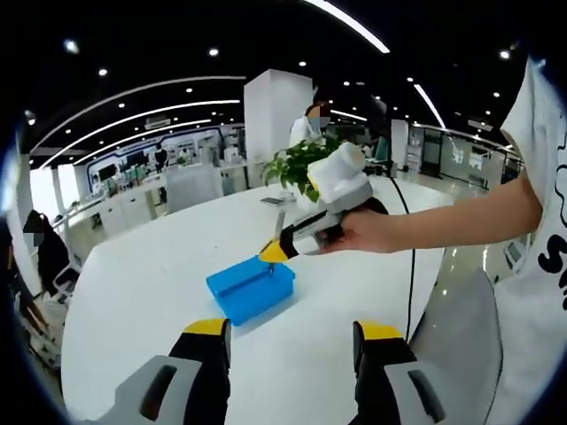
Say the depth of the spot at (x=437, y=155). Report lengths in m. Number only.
4.506

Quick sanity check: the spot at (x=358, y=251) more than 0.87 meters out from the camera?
no

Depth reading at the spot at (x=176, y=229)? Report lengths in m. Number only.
0.727

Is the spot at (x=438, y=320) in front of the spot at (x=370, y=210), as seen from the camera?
no

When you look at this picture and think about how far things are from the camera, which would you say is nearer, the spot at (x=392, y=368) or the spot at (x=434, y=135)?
spot at (x=392, y=368)

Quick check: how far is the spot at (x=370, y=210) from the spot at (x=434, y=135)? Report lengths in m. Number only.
6.805

